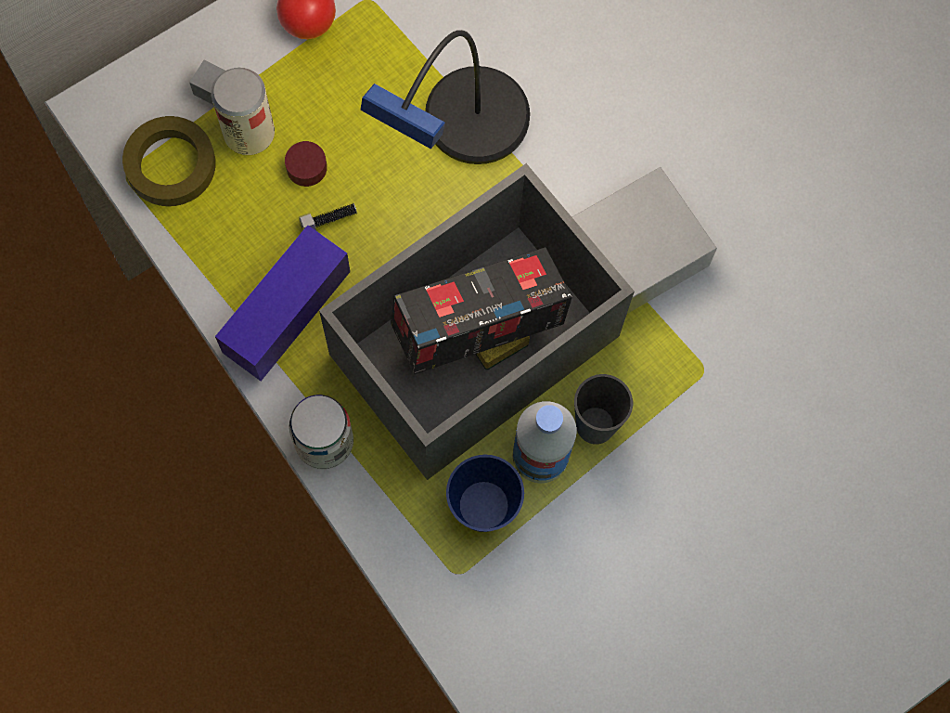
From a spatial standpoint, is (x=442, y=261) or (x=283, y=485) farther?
(x=283, y=485)

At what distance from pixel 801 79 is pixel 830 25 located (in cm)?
9.1

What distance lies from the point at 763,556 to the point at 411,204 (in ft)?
2.032

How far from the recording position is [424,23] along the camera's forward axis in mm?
2143

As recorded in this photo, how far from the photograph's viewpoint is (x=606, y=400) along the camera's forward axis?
1.959m

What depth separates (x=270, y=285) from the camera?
196.0 cm

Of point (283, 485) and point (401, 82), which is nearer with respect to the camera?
point (401, 82)

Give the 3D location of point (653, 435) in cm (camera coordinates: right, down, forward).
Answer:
(21.8, 9.7, 198.4)

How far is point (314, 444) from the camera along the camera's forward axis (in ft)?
6.147

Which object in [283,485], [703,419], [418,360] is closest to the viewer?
[418,360]

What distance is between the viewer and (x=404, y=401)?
6.520 feet

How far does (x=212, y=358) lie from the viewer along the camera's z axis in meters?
2.889

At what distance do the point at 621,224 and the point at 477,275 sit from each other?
0.220 metres

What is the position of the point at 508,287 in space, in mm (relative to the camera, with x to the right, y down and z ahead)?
(39, -80, 1881)

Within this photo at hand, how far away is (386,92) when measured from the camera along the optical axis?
5.763 ft

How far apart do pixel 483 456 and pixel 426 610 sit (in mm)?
197

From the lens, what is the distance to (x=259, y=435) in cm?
284.9

